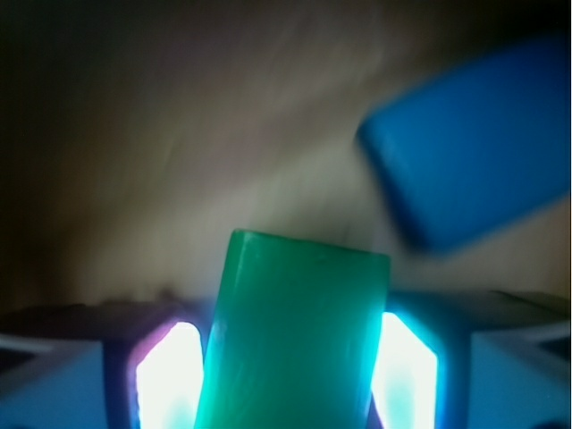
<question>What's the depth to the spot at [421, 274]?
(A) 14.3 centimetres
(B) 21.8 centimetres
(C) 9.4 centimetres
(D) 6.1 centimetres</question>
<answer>C</answer>
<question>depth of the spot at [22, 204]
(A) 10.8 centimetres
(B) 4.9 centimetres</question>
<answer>A</answer>
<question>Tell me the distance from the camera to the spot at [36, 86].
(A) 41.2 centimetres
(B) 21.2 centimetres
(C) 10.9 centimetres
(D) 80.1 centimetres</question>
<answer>C</answer>
